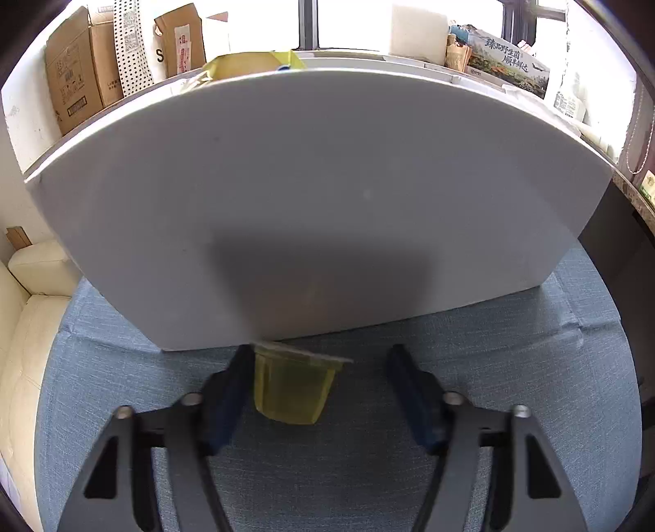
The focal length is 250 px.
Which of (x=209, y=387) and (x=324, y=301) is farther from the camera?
(x=324, y=301)

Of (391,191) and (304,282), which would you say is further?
(304,282)

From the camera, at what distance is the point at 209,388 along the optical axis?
7.8cm

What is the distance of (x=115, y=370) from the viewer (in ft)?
0.368

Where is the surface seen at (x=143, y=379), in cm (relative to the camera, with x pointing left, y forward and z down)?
(10.5, 11.2, 5.6)

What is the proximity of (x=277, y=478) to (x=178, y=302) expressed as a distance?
8.9 cm

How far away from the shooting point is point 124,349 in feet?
0.400

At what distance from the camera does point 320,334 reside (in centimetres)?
13.0

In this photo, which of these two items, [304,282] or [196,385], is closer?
[304,282]

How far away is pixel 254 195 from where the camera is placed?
0.197 feet

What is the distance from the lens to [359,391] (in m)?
0.114

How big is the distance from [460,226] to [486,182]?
20mm

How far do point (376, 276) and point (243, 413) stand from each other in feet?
0.293

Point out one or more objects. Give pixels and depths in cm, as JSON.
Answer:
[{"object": "white box", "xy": [319, 196], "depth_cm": 6.4}, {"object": "blue cloth", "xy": [491, 368], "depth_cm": 11.6}, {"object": "small yellow jelly cup", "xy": [290, 388], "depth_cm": 9.4}]

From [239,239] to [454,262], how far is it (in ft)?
0.284

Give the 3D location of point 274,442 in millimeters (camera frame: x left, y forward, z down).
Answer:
(22, 98, 74)

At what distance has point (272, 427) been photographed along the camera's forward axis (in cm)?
10.3

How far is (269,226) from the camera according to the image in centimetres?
6.9
